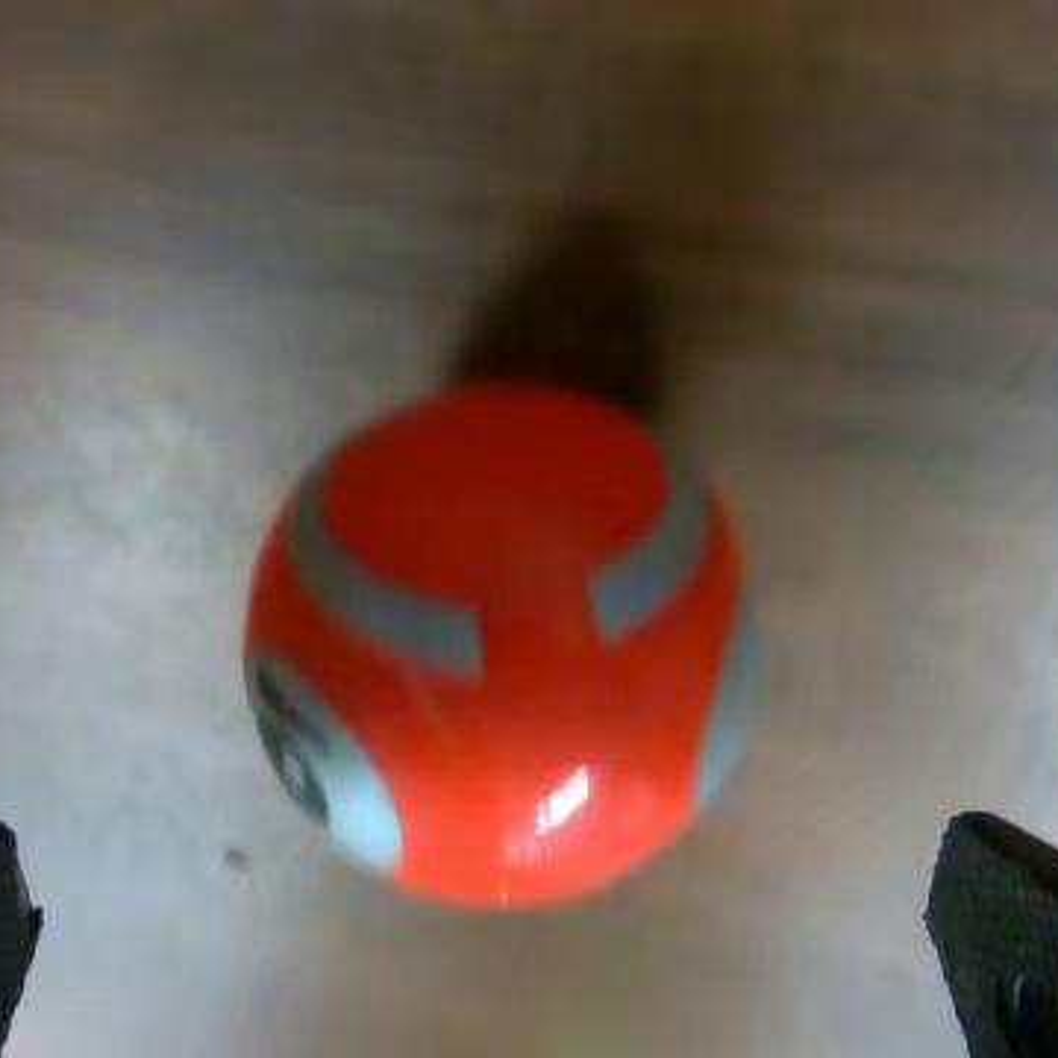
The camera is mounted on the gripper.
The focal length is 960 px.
What gripper opening do I need for the red ball toy @ 504,636 in inches? Digits only.
Answer:
2.0
